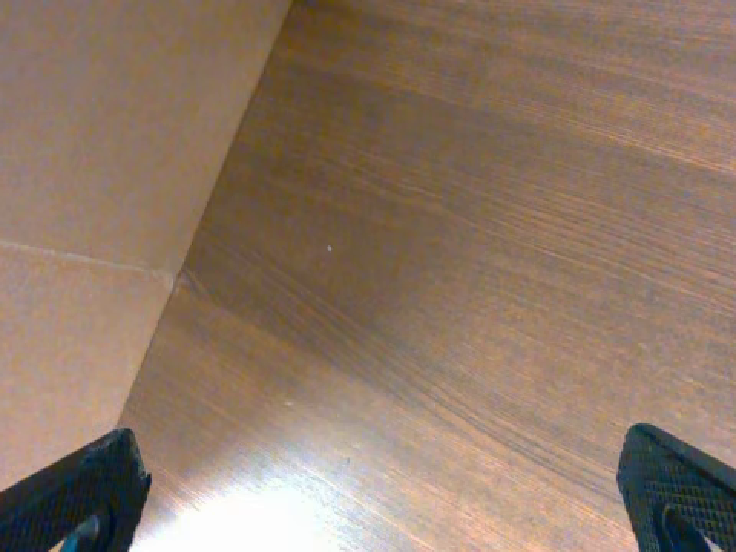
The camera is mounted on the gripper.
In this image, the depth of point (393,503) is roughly 441 mm.
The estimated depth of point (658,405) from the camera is 368 mm.
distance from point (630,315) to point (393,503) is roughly 259 mm
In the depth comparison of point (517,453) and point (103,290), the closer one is point (517,453).
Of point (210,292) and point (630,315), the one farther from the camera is point (210,292).
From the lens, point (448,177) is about 466 mm away.
